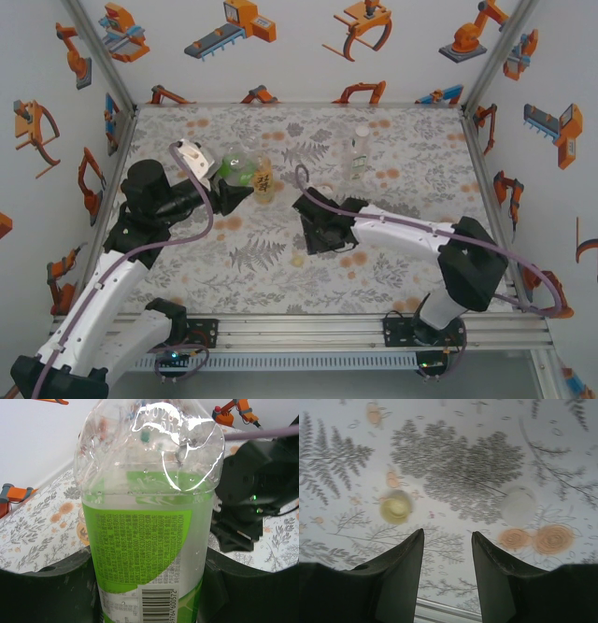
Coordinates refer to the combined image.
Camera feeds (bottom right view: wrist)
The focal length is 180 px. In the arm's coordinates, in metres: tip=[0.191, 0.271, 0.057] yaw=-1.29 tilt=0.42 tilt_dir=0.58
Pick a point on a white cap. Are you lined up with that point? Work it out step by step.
White cap: at (518, 505)
Going straight down, the gripper lands at: (453, 508)
Offset right in the image: about 0.065 m
Offset up in the image: about 0.007 m
Image right, in the arm's axes = (cos(yaw), sin(yaw)) = (cos(-1.29), sin(-1.29)) = (0.277, -0.961)
Image up, in the arm's axes = (-sin(yaw), cos(yaw)) = (0.961, 0.277)
Move = offset right * image right + offset up * image up = 0.065 * (0.277, -0.961) + 0.007 * (0.961, 0.277) = (0.025, -0.061) m
Goal = tip + move = (0.191, 0.271) + (0.025, -0.061) = (0.216, 0.210) m
Length of the move = sqrt(0.025^2 + (-0.061)^2) = 0.066 m
Lined up (within 0.02 m)? 0.066 >= 0.02, so no
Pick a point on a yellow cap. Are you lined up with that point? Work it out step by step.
Yellow cap: at (396, 507)
Going straight down, the gripper lands at: (453, 508)
Offset right in the image: about -0.060 m
Offset up in the image: about 0.000 m
Image right, in the arm's axes = (cos(yaw), sin(yaw)) = (cos(-1.29), sin(-1.29)) = (0.277, -0.961)
Image up, in the arm's axes = (-sin(yaw), cos(yaw)) = (0.961, 0.277)
Move = offset right * image right + offset up * image up = -0.060 * (0.277, -0.961) + 0.000 * (0.961, 0.277) = (-0.017, 0.058) m
Goal = tip + move = (0.191, 0.271) + (-0.017, 0.058) = (0.174, 0.329) m
Length of the move = sqrt((-0.017)^2 + 0.058^2) = 0.060 m
Lined up (within 0.02 m)? 0.060 >= 0.02, so no
